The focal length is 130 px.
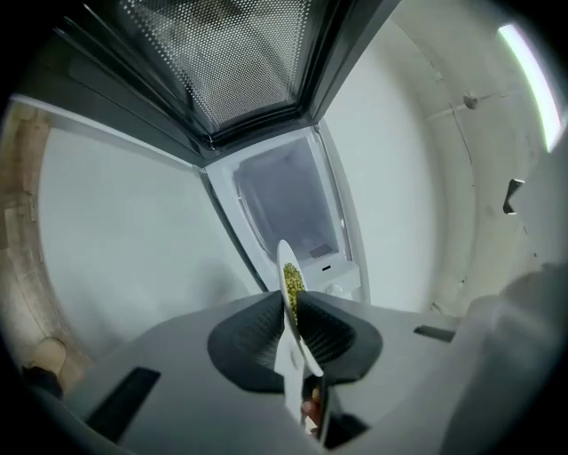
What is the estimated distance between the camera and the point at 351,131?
87.0cm

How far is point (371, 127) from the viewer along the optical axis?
868 millimetres

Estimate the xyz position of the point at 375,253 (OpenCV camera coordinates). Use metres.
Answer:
(0.880, 0.256, 1.148)

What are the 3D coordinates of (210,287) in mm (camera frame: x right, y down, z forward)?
(-99, 80, 157)

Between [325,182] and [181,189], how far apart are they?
26.0 cm

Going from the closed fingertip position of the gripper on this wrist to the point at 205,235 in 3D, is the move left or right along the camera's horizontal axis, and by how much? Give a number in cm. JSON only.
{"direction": "left", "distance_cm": 13.4}

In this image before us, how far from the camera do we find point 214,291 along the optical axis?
0.161 meters

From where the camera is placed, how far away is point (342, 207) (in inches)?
11.22

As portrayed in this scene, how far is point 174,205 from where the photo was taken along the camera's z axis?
14.2cm

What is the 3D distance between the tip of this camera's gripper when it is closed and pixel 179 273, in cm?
11.9

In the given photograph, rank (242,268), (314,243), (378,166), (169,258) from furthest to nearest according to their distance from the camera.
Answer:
1. (378,166)
2. (314,243)
3. (242,268)
4. (169,258)

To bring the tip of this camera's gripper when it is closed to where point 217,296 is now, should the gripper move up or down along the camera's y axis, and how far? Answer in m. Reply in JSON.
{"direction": "down", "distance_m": 0.042}

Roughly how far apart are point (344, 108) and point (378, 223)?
3.379 ft

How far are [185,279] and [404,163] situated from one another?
5.465 feet

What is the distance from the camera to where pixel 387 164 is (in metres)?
0.958

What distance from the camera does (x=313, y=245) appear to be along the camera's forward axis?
0.400m

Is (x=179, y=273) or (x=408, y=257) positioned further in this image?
(x=408, y=257)

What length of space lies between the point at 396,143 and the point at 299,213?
127.9 cm

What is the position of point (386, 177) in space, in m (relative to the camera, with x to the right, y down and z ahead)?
(0.899, -0.446, 0.985)

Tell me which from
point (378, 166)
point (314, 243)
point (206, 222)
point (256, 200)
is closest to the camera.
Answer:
point (206, 222)

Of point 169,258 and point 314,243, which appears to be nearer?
point 169,258

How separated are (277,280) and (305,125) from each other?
34.8 cm

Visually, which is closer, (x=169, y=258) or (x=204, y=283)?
(x=169, y=258)

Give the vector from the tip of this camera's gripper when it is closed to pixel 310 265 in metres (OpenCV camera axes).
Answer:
(0.055, 0.042, 0.217)

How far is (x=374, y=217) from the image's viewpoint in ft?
3.485

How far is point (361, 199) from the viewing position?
3.334 ft

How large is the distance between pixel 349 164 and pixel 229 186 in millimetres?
1005
